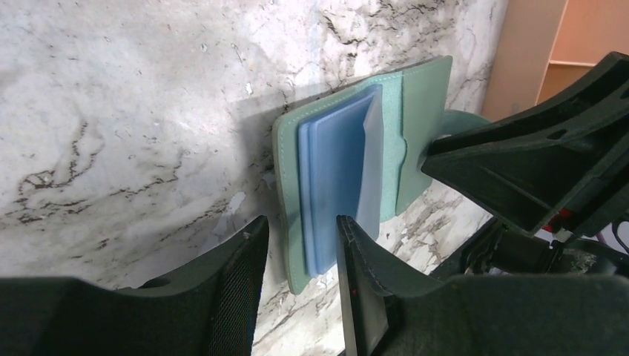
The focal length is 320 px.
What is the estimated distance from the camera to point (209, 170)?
0.133 m

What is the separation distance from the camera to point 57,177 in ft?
0.324

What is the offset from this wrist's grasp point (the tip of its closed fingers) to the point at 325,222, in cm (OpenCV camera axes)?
(1.2, 0.3, 2.3)

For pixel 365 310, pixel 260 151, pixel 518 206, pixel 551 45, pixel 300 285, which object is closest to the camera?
pixel 365 310

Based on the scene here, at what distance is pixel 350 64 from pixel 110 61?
4.33 inches

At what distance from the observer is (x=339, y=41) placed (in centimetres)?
15.8

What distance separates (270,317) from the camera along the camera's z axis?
0.189 metres

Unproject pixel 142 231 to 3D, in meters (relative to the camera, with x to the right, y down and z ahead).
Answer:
(-0.067, 0.019, 0.122)

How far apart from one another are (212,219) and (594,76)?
0.230m

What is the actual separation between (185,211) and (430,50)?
7.26 inches

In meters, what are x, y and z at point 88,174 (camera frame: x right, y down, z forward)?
(-0.075, -0.002, 0.104)

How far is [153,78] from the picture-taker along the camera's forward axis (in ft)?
0.355

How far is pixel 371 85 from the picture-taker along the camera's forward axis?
179 mm

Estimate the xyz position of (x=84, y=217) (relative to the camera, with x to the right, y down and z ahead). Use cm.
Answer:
(-7.9, 1.2, 10.7)

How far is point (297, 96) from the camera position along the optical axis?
0.497ft

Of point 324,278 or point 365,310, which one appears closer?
point 365,310

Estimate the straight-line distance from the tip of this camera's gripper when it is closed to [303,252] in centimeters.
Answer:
3.1

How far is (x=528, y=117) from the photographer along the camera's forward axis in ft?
0.686

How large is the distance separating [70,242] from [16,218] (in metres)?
0.016

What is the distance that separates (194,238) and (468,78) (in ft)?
0.800

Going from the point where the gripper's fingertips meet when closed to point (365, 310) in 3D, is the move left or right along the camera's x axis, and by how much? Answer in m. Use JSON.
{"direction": "right", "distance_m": 0.018}

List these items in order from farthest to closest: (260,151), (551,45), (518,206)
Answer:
1. (551,45)
2. (518,206)
3. (260,151)

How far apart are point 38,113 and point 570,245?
1.600 feet

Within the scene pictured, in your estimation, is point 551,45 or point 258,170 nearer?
point 258,170

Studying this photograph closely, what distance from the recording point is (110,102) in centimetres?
10.2

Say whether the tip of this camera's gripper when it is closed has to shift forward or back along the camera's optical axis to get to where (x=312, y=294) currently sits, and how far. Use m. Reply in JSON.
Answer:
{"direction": "forward", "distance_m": 0.061}
